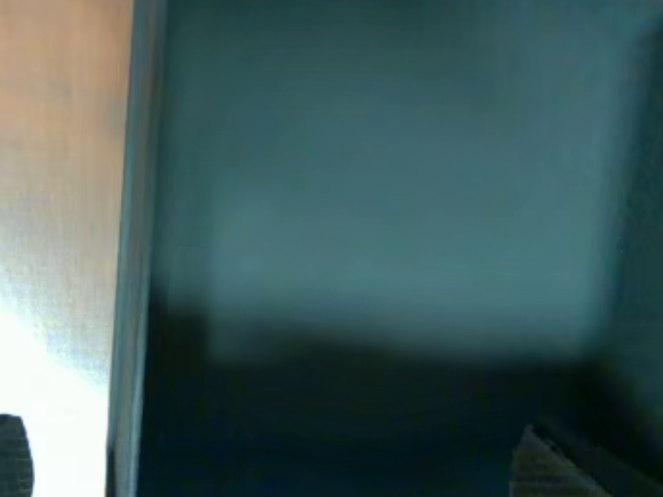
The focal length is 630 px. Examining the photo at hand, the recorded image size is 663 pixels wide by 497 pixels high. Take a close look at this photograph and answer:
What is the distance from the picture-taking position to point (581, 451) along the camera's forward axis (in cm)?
8.4

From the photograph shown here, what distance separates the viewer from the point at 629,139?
26.3 cm

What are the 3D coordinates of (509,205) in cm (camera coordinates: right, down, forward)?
(7.1, -1.8, 26.1)

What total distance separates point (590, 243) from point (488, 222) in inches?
1.99

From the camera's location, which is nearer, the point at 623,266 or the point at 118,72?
the point at 118,72

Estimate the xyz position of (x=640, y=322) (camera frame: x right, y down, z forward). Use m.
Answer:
(0.119, 0.029, 0.256)

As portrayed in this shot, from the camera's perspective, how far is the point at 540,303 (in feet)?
0.90

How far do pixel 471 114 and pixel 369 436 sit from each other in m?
0.13

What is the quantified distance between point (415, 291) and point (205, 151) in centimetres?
9.9

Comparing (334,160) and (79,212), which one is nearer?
(79,212)

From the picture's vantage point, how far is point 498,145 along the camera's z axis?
0.26 metres

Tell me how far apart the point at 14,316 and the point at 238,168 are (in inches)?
3.68

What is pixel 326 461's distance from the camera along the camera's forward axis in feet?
0.82

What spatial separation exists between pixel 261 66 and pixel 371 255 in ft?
0.27

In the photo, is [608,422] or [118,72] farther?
[608,422]

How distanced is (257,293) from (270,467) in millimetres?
68

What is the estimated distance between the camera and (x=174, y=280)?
221mm

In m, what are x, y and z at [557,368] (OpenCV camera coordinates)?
(0.096, 0.051, 0.281)

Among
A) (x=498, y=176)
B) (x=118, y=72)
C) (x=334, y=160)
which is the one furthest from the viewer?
(x=498, y=176)

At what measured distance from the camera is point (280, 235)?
231 millimetres

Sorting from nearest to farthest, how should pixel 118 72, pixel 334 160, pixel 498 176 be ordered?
1. pixel 118 72
2. pixel 334 160
3. pixel 498 176

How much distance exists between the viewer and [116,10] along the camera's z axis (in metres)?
0.20

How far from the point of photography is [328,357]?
0.24 m
